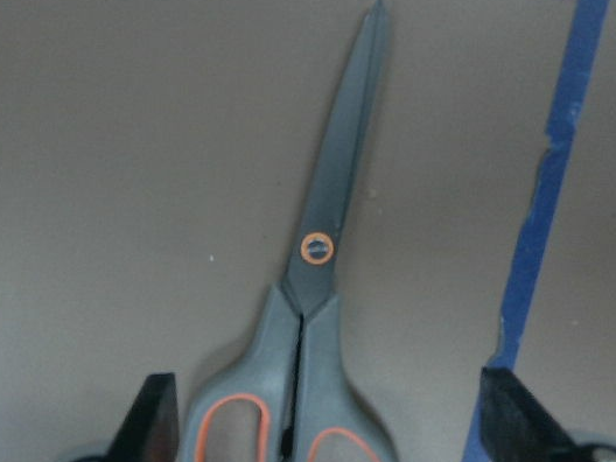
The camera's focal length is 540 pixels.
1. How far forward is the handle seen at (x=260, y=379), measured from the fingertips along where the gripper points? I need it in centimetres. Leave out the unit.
2.2
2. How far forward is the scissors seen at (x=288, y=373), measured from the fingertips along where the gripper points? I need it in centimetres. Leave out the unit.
2.3
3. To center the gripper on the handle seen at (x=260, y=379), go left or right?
left
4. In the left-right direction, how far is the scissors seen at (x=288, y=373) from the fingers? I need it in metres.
0.011 left
